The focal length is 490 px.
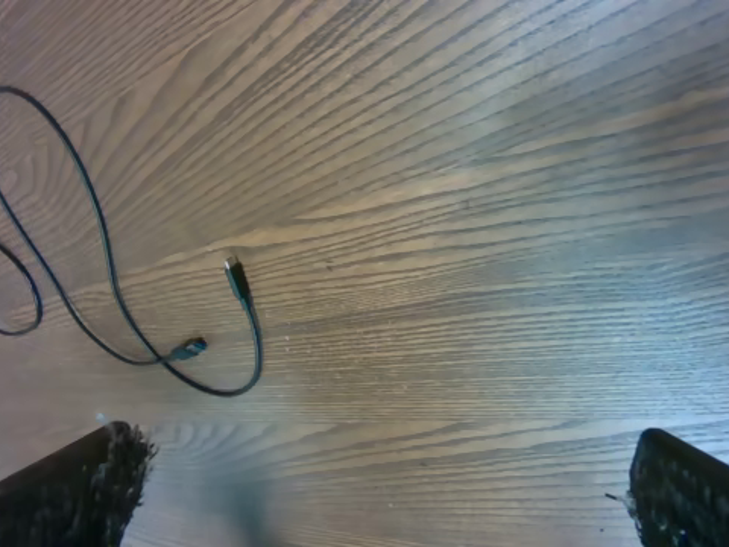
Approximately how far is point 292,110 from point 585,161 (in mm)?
168

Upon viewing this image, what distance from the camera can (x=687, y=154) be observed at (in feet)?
0.675

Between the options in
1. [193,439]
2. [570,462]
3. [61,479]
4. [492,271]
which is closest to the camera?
[61,479]

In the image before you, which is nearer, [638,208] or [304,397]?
[638,208]

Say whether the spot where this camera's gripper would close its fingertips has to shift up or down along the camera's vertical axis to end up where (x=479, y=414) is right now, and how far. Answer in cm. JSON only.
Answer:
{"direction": "down", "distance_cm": 5.7}

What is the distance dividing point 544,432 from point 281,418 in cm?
22.0

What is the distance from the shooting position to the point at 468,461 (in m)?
0.339

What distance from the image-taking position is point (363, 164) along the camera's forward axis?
0.286m

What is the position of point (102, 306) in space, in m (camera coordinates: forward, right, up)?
(0.486, -0.250, -0.031)

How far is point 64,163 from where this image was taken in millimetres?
425

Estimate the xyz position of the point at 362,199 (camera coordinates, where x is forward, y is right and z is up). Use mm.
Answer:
(297, -1, 44)

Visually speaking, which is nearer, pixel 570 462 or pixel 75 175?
pixel 570 462

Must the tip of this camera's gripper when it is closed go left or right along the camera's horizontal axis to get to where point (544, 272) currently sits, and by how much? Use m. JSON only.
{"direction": "right", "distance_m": 0.091}

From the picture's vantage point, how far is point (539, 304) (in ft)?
0.877

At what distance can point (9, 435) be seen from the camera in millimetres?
759

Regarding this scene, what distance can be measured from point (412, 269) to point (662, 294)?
0.136 metres

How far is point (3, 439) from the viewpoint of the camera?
2.569 ft

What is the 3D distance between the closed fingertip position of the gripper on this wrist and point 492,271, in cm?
19.4

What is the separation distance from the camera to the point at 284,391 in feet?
1.328

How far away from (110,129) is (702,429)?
437 millimetres

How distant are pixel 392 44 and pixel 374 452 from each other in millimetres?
288

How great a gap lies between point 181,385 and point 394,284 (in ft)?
0.889

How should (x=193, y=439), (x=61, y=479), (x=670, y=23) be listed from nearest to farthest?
1. (x=61, y=479)
2. (x=670, y=23)
3. (x=193, y=439)

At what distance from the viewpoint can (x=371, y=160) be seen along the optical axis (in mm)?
283

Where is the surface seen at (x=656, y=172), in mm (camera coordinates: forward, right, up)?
(214, 133, 46)

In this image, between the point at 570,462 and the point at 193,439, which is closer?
the point at 570,462

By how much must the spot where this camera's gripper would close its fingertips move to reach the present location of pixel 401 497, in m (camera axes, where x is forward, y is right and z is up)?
(0.295, 0.024, -0.143)
